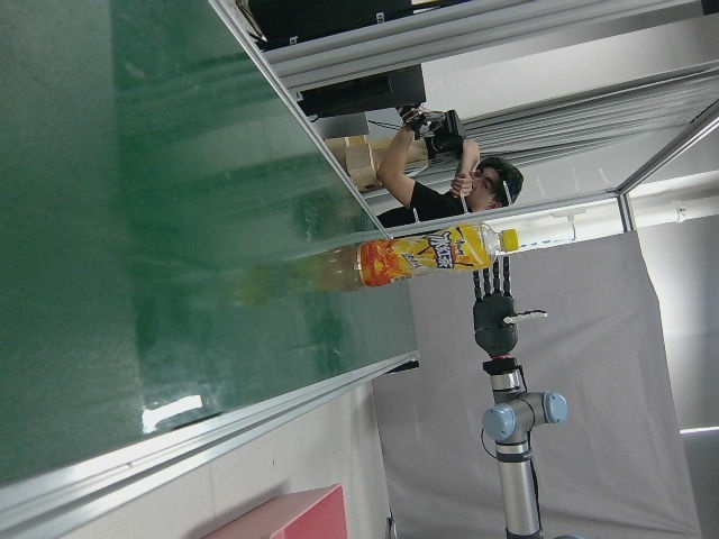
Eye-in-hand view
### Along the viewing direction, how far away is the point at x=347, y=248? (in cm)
It's 67.5 cm away.

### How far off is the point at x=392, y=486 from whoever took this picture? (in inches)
It's about 67.6 in away.

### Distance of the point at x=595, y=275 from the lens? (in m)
1.643 m from the camera.

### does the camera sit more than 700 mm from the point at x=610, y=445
Yes

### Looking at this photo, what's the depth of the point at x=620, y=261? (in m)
1.633 m, roughly.

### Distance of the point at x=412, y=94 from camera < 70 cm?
No

